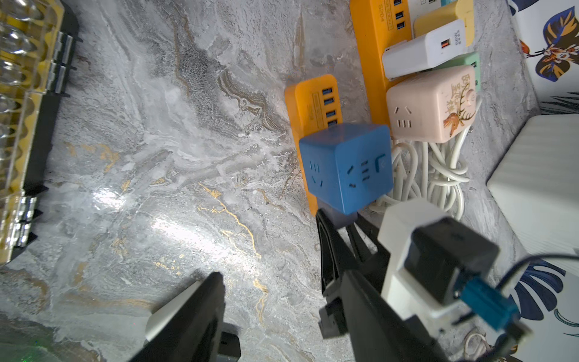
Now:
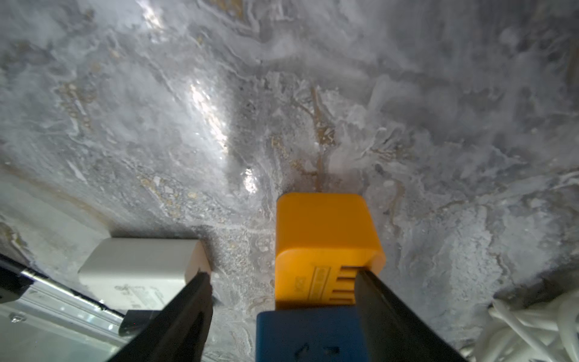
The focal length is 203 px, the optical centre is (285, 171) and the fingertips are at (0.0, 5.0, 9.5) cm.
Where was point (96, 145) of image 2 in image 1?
[132, 260]
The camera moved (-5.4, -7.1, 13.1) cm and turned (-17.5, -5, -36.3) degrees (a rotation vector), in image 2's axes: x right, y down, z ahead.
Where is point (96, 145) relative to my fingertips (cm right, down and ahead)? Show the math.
Same point in image 1: (132, 260)
Lens distortion: small
With the camera's turn undone = (132, 260) rotated by (17.5, 5, 36.3) degrees = (156, 102)
Parallax in x = 156 - 96 = 60 px
Pixels from centre = 156 - 285 = -129 px
Depth = (focal length * move right - pixels from centre * move ahead) / parallax = (203 * (-5.4) - (-129) * 13.1) / 60 = (-1096.2 - (-1689.9)) / 60 = 593.7 / 60 = 9.9 cm
Right of the camera: about -9.2 cm
Down from the camera: about -1.1 cm
From the fingertips = (right, down, depth) - fingertips = (-9.2, -1.1, 9.9) - (0.0, 5.0, 9.5) = (-9.2, -6.1, 0.4) cm
Between the fingers? no
